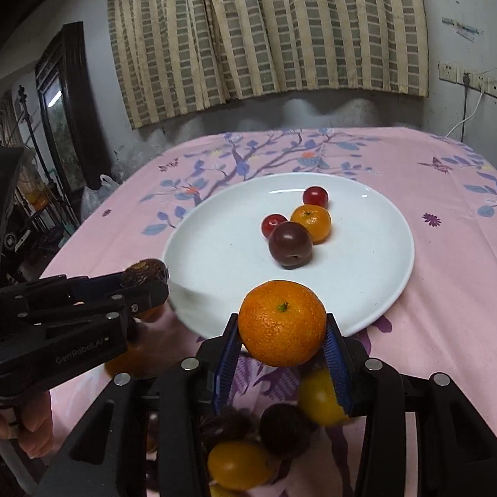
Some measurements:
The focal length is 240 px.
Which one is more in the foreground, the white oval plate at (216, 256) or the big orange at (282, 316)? the big orange
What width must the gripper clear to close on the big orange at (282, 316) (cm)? 4.1 centimeters
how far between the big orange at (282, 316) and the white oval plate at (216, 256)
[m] 0.177 meters
